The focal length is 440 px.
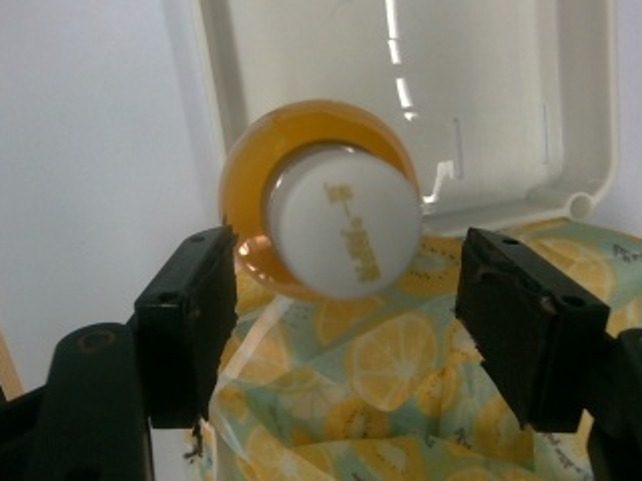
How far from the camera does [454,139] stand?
0.256 metres

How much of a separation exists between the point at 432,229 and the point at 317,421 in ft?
0.441

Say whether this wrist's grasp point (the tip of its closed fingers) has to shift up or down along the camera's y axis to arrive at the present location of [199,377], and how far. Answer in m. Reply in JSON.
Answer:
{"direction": "down", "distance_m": 0.018}

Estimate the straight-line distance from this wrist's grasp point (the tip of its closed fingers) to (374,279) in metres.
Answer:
0.024

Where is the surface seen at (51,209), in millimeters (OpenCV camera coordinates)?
(-148, -17, 232)

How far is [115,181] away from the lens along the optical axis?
235 mm

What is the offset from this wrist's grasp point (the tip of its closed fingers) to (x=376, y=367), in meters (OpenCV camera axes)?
(0.018, 0.047, 0.070)

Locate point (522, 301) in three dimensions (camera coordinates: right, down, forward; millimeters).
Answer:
(36, 11, 80)

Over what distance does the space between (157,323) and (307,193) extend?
0.037 meters

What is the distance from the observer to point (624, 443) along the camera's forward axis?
0.066 metres

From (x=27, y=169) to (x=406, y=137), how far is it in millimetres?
209

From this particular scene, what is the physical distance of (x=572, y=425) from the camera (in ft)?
0.256

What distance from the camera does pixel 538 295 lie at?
7.6 cm

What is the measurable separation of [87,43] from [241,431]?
22.2cm

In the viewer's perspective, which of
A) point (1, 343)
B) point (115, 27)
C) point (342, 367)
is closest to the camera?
point (342, 367)

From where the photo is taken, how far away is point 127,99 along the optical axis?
0.749 ft

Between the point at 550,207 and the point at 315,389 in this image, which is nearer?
the point at 550,207

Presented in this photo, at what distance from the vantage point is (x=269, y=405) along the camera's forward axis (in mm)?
250

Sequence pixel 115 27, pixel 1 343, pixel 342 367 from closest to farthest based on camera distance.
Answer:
pixel 342 367
pixel 115 27
pixel 1 343

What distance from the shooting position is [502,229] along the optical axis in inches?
9.19

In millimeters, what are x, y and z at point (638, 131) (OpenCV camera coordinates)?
(196, -68, 276)

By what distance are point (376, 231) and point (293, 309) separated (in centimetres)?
11.3

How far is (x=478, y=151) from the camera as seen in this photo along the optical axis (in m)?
0.259

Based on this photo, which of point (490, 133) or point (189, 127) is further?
point (490, 133)

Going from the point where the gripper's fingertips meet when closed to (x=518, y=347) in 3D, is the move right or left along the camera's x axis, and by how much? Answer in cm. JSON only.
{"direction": "right", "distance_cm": 3.2}

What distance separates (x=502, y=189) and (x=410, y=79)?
87mm
